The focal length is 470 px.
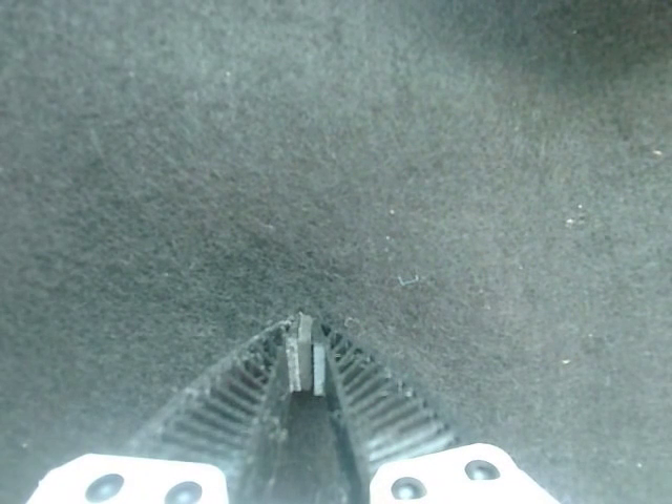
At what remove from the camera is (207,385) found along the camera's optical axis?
0.109m

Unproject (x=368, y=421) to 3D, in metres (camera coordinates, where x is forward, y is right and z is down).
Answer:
(0.102, 0.005, 0.036)

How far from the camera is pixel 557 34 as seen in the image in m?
0.104

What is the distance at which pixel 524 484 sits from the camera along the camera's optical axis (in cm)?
8.6

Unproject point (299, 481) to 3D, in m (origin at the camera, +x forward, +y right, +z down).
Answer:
(0.139, -0.014, 0.067)

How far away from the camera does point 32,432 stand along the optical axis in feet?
0.465

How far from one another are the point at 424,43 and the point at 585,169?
47mm

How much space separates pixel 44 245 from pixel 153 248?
0.100 feet

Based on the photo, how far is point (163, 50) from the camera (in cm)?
12.1

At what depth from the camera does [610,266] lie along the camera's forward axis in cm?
11.4

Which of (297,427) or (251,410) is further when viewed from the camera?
(297,427)

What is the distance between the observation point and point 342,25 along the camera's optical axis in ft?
0.365

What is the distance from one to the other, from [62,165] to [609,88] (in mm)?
137

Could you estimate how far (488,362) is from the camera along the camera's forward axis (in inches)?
4.56

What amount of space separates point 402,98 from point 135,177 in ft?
0.243

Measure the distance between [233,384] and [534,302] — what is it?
7.4 cm

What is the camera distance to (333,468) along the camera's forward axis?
0.458ft

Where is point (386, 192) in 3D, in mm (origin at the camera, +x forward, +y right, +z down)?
(128, 11, -16)

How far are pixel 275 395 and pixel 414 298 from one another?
0.152ft
